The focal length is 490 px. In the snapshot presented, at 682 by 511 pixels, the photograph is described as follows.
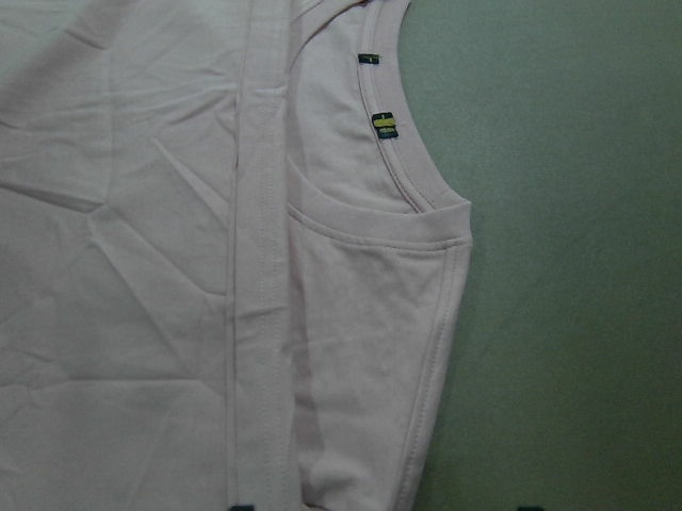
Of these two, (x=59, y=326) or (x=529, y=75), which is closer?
(x=59, y=326)

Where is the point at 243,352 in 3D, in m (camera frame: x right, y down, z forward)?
(-0.044, 0.044, 0.220)

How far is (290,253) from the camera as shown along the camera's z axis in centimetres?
24.0

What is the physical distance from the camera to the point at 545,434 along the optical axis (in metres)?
0.204

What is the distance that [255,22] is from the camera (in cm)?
30.1

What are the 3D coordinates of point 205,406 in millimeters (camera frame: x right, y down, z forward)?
(-59, 66, 212)

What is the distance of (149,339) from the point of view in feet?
0.736

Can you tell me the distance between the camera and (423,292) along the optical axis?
23.1 cm

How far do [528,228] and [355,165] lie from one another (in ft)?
0.304

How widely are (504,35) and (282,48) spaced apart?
0.133 m

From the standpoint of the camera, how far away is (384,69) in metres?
0.284

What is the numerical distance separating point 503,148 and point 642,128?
77mm

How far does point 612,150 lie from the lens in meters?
0.261

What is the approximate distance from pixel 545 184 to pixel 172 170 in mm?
194

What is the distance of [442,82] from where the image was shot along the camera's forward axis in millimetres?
282

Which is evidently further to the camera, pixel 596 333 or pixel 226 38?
pixel 226 38

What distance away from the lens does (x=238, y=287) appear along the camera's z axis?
0.233m

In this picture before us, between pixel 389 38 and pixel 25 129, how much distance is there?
21.4 cm

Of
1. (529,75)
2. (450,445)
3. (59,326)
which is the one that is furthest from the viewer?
(529,75)

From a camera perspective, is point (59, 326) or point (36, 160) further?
point (36, 160)

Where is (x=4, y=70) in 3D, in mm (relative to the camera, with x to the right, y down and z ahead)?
(-200, -109, 291)

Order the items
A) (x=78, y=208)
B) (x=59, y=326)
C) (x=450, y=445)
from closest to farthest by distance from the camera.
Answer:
1. (x=450, y=445)
2. (x=59, y=326)
3. (x=78, y=208)

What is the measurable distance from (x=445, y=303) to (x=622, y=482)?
0.099 meters
